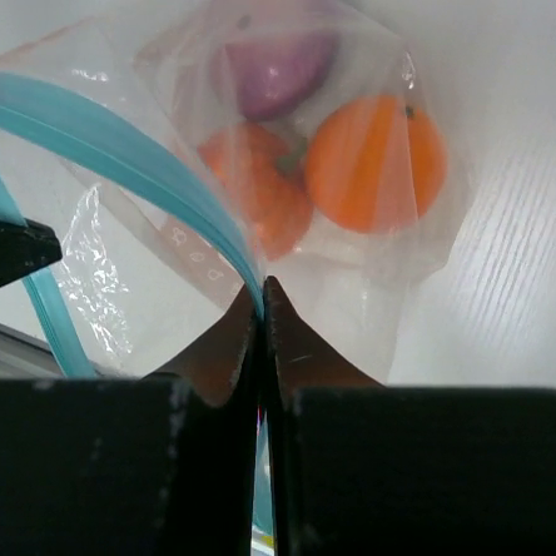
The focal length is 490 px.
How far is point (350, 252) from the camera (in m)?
0.325
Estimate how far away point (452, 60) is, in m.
0.286
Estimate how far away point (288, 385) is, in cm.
7.9
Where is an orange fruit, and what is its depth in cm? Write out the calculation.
Position in the image: (375, 167)
Opposite edges: (340, 226), (410, 107)
Size in the image = √((410 − 340)² + (226 − 107)²) = 138 px
True size ≈ 8.2 cm
Distance = focal length × true size / size in the image = 490 × 8.2 / 138 = 29.1 cm
